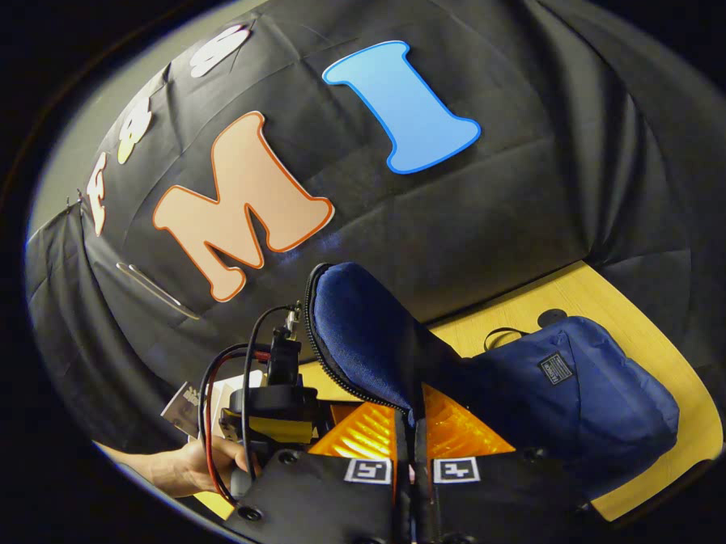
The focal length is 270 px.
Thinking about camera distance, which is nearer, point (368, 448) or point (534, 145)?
point (368, 448)

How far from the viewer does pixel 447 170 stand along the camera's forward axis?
0.340 metres

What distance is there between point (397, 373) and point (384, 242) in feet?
1.066

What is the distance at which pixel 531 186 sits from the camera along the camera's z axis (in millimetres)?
331

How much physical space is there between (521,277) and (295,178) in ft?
1.504

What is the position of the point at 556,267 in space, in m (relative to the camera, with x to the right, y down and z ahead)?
(0.380, -0.012, 0.409)

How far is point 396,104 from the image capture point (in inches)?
11.78

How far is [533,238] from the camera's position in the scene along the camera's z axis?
37.9cm

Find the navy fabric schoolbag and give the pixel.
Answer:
(575,393)

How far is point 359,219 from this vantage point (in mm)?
403

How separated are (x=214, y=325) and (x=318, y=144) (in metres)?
0.623

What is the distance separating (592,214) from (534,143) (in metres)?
0.194

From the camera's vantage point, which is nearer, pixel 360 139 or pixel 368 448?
pixel 368 448

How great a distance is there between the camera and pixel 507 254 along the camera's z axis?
1.328 feet

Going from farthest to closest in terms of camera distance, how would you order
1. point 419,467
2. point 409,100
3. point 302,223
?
point 302,223, point 409,100, point 419,467

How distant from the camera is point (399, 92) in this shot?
29.0 centimetres

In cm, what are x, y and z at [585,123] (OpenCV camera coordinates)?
(35.0, -29.8, 23.9)

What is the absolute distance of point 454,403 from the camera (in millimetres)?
102
